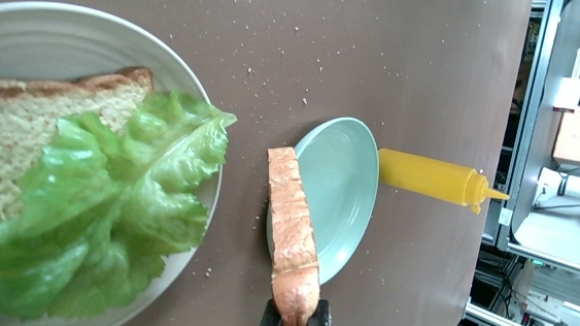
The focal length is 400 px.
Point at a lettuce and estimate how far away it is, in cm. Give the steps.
Pixel: (110, 203)
Opposite edges: (19, 183), (203, 234)
Span in pixels = √((203 - 19)² + (234 - 183)²) = 191 px
Actual span ≈ 10.7 cm
Depth = focal length × actual span / span in pixels = 400 × 10.7 / 191 = 22.4 cm
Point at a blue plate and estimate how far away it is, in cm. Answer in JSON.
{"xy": [337, 154], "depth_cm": 47.2}
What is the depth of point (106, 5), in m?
0.240
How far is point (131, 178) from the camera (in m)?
0.240
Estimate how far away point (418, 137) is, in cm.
68.5
